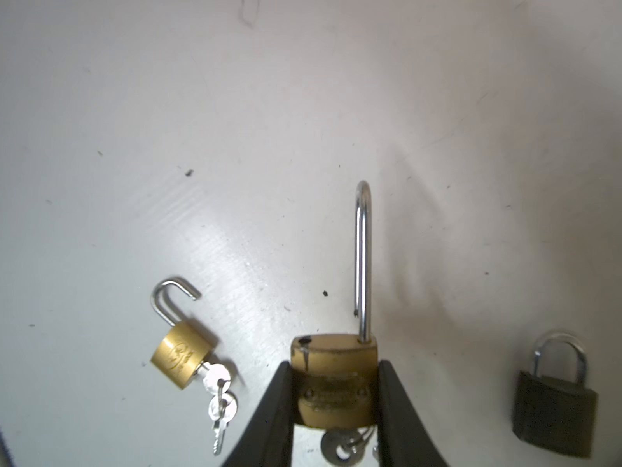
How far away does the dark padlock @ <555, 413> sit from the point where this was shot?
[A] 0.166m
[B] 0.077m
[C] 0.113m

C

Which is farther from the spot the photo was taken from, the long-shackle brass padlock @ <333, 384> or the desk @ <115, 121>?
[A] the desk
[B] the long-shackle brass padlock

A

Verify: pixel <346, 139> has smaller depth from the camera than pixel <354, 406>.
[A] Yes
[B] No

B

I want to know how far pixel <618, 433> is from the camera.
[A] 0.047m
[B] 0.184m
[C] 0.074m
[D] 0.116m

D

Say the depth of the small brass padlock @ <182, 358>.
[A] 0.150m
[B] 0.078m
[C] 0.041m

A

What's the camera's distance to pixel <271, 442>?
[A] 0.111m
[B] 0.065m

B

